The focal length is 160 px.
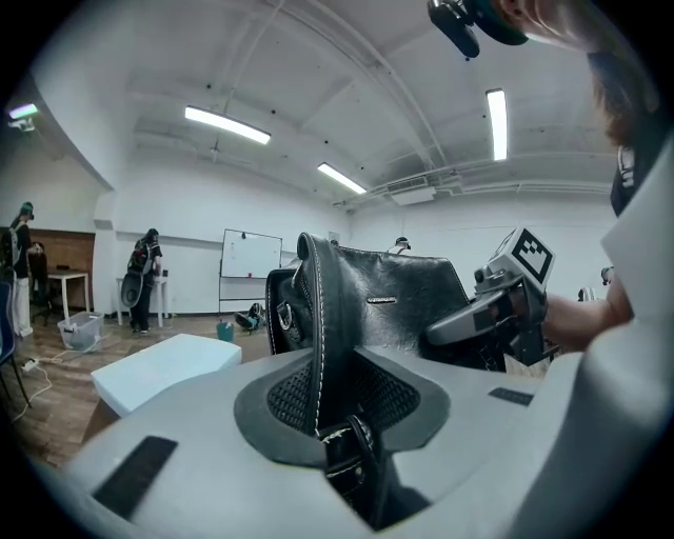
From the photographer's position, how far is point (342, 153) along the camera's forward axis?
270.6cm

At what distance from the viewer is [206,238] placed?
243.6 centimetres

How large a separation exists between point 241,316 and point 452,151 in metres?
4.653

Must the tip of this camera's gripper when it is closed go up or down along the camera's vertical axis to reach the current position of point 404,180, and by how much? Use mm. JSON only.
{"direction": "up", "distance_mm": 1800}

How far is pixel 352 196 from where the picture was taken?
13.322 ft

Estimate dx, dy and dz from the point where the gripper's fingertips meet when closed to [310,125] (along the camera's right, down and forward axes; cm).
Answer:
(-45.5, -238.0, 194.5)

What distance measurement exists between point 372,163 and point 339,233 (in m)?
2.220

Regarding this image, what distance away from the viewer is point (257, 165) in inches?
109.16

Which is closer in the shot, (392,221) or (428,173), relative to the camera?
(428,173)

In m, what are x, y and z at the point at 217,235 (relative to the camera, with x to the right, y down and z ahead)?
(-2.277, -0.628, 2.566)

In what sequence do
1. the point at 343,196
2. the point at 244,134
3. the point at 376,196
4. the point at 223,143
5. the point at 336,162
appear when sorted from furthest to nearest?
1. the point at 343,196
2. the point at 376,196
3. the point at 336,162
4. the point at 223,143
5. the point at 244,134

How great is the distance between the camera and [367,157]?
277.9 cm

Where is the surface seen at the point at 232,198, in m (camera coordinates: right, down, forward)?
(-2.112, -1.405, 2.697)

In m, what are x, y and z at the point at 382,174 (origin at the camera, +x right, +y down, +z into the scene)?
(1.042, -2.176, 3.282)

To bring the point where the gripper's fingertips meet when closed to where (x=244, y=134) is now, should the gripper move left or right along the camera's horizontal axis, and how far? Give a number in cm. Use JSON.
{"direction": "left", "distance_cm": 124.0}

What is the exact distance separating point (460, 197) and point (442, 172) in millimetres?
836

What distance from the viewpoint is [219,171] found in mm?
2442

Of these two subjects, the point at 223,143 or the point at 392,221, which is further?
the point at 392,221

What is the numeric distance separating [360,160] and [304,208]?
1.790 metres

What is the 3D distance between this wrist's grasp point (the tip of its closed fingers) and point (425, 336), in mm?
99

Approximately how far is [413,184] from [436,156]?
744 millimetres

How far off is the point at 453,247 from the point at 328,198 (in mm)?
3397

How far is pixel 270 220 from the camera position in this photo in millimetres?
3287

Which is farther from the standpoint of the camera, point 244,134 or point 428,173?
point 428,173

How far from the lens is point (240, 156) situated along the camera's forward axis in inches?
96.48

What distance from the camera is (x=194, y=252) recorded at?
2.294 metres

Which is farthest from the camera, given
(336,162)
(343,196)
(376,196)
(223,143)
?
(343,196)
